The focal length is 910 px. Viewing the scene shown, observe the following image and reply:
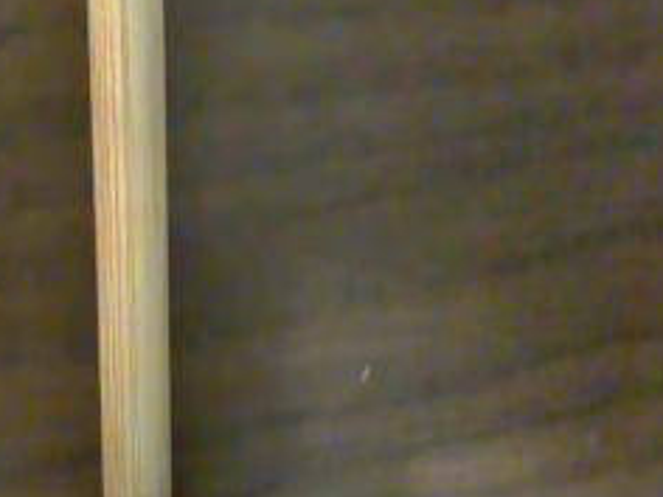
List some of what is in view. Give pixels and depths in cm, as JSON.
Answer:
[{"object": "thin wooden chopstick", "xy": [127, 130], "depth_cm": 8.6}]

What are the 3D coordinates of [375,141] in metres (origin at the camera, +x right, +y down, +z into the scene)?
(0.004, -0.011, 0.097)

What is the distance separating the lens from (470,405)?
0.11m

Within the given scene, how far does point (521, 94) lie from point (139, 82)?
0.04 m

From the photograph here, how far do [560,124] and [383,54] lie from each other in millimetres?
21

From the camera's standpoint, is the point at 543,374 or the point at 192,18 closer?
the point at 192,18

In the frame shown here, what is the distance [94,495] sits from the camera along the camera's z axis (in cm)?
9.4

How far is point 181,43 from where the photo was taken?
8.8 cm

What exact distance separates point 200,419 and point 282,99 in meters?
0.03

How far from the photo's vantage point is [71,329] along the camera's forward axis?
0.09 meters

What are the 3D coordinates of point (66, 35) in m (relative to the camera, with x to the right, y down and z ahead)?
(-0.025, -0.021, 0.085)

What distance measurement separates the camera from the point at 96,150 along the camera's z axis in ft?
0.28

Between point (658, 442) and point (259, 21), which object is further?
point (658, 442)

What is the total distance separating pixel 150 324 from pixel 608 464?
0.06 meters

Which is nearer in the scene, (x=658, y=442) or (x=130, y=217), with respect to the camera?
(x=130, y=217)

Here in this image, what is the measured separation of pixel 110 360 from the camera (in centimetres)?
8.9

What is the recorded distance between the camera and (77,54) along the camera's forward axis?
0.09 metres

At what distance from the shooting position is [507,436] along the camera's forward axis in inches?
4.28
